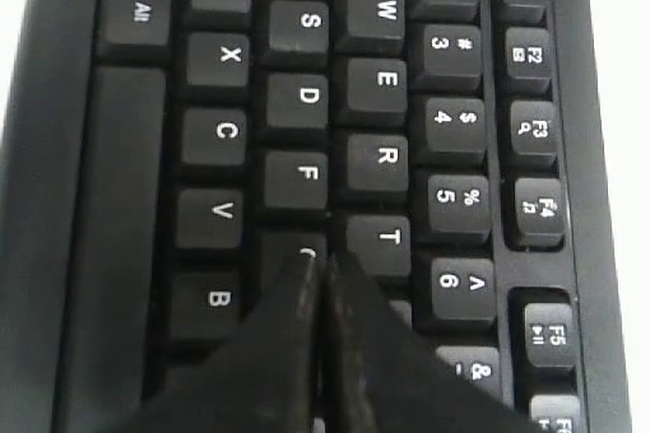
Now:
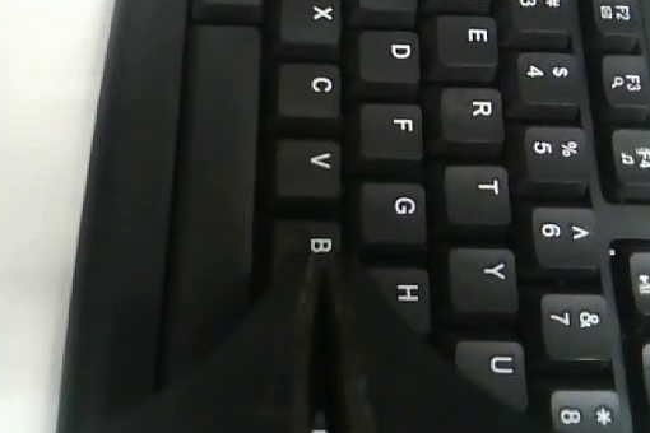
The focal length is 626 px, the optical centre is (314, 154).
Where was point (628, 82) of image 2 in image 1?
[535, 128]
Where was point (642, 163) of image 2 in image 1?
[544, 212]
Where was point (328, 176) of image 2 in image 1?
[229, 226]
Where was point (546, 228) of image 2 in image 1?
[444, 279]
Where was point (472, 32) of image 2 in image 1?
[382, 76]
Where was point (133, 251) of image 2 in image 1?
[29, 303]
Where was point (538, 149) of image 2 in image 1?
[441, 198]
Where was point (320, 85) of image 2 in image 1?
[225, 131]
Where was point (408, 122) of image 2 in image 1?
[313, 170]
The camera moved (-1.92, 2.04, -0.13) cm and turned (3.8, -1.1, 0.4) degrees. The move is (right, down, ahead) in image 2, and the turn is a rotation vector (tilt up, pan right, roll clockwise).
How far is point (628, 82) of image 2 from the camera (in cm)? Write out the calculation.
In image 1: (535, 128)
Lens distortion: small
With the camera's turn undone = (535, 128) rotated by (-3.8, 1.1, -0.4) degrees = (548, 168)
Disparity in y = 168 - 82 = 86 px
Pixels from centre = 168 - 154 = 14 px
Depth = (focal length * move down - pixels from centre * move ahead) / disparity = (626 * 2.04 - 14 * (-0.13)) / 86 = (1277.04 - (-1.82)) / 86 = 1278.86 / 86 = 14.9 cm
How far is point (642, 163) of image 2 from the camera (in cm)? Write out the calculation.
In image 1: (544, 212)
Lens distortion: small
With the camera's turn undone = (544, 212) rotated by (-3.8, 1.1, -0.4) degrees = (560, 253)
Disparity in y = 253 - 163 = 90 px
Pixels from centre = 253 - 154 = 99 px
Depth = (focal length * move down - pixels from centre * move ahead) / disparity = (626 * 2.04 - 99 * (-0.13)) / 90 = (1277.04 - (-12.87)) / 90 = 1289.91 / 90 = 14.3 cm
